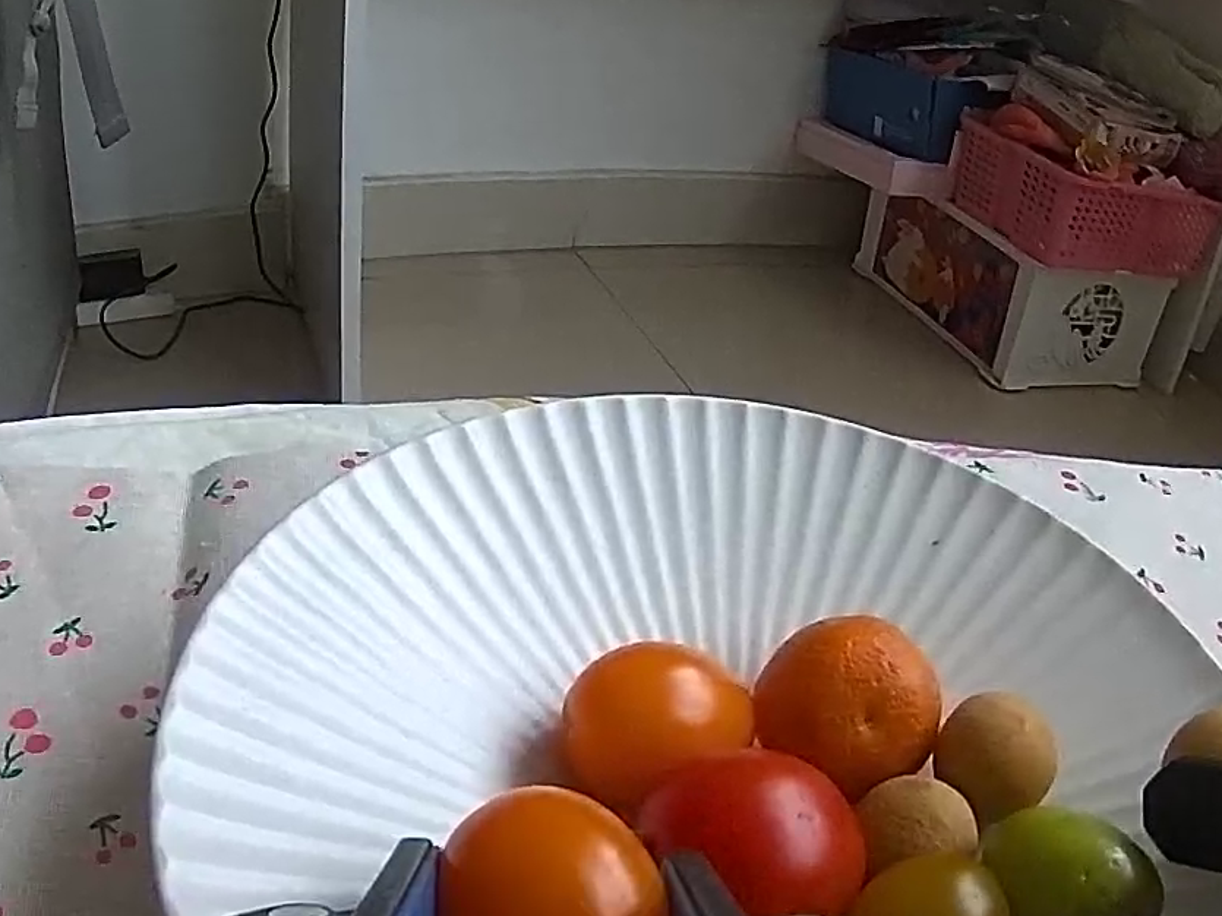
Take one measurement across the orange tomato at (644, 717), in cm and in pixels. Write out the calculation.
Real size ≈ 3.4 cm
Opposite edges: (566, 763), (726, 671)
Apparent size = √((726 − 566)² + (763 − 671)²) = 185 px
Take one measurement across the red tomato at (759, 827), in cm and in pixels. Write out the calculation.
Real size ≈ 3.6 cm
Opposite edges: (675, 775), (859, 890)
Apparent size = √((859 − 675)² + (890 − 775)²) = 217 px
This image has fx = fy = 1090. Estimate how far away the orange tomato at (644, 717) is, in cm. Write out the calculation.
Distance = focal length × real size / apparent size = 1090 × 3.4 / 185 = 20.0 cm
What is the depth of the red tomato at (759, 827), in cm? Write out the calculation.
Distance = focal length × real size / apparent size = 1090 × 3.6 / 217 = 18.1 cm
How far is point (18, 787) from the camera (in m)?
0.20
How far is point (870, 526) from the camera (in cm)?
24.5
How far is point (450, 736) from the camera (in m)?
0.20
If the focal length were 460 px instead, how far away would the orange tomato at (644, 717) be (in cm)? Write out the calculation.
Distance = focal length × real size / apparent size = 460 × 3.4 / 185 = 8.5 cm
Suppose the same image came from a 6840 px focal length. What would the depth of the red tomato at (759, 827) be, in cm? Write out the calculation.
Distance = focal length × real size / apparent size = 6840 × 3.6 / 217 = 113.5 cm
